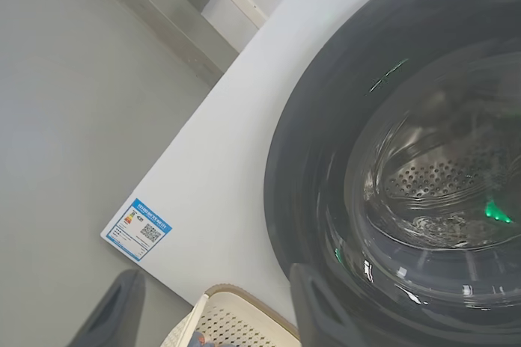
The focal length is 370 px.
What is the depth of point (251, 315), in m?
0.561
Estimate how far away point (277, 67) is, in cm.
36.7
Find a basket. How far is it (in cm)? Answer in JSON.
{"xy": [236, 321], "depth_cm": 56.5}
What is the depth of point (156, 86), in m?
0.957
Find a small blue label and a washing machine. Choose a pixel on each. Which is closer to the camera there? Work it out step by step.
Small blue label: at (139, 229), depth ≈ 53.6 cm
Washing machine: at (458, 96), depth ≈ 37.5 cm
Comparison: 37.5 < 53.6
Closer: washing machine
